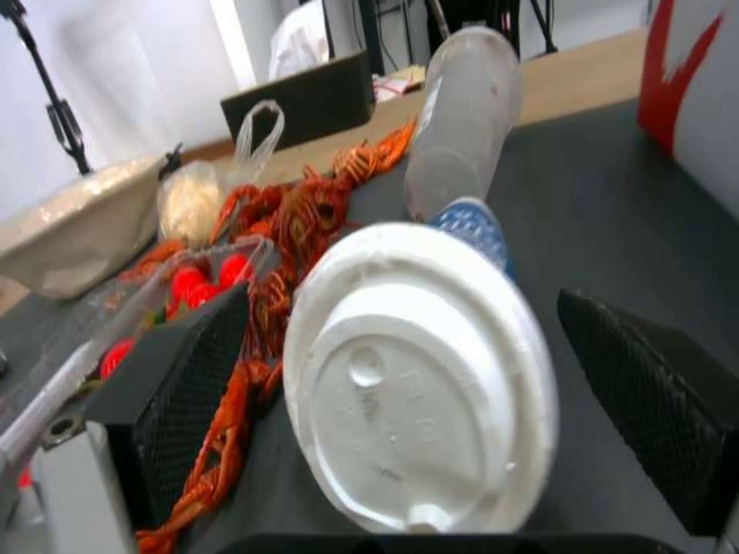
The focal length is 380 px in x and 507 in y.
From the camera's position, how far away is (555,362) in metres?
0.18

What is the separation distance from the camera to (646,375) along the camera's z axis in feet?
0.28

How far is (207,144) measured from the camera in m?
0.73

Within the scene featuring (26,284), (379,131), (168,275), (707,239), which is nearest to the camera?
(707,239)

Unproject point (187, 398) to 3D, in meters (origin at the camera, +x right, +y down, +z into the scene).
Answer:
(-0.042, 0.021, 0.086)

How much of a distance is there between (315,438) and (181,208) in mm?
342

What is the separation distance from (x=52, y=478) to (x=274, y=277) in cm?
19.6

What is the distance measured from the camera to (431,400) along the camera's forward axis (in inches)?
4.17

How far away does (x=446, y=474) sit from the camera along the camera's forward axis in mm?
110

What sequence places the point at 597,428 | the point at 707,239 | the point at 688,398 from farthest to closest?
the point at 707,239, the point at 597,428, the point at 688,398

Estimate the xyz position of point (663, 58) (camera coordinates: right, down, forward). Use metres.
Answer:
(0.199, -0.112, 0.251)

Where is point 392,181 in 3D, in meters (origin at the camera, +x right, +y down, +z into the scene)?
(0.023, -0.075, 0.392)

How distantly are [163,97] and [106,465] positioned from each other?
79.2cm

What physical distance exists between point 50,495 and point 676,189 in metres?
0.32

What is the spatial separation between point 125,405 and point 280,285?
0.18 meters

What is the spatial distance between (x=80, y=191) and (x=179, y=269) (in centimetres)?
28.7

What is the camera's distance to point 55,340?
365 mm

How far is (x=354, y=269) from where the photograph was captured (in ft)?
0.38

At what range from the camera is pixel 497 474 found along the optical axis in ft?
0.34

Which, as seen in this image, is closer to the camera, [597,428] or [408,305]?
[408,305]

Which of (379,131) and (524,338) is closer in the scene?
(524,338)

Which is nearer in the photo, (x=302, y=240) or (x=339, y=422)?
(x=339, y=422)

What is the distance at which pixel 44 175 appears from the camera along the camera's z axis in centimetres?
86.8
